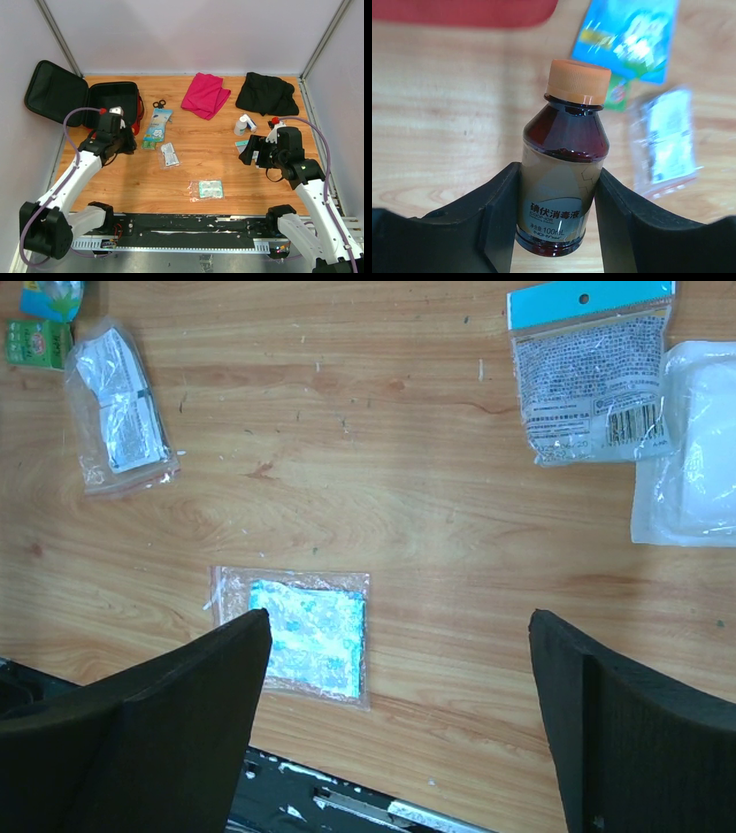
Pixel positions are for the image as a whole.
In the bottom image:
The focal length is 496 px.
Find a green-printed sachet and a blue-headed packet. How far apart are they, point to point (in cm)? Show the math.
Green-printed sachet: pixel (38, 345), depth ≈ 37.6 cm
Blue-headed packet: pixel (594, 378), depth ≈ 23.6 cm
Offset across the image ≈ 38.4 cm
Depth offset = 37.6 − 23.6 = 14.0 cm
Total distance = √(offset across the image² + depth offset²) = √(38.4² + 14.0²) = 40.9 cm
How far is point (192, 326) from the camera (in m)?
0.341
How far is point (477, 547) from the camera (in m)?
0.282
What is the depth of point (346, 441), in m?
0.306
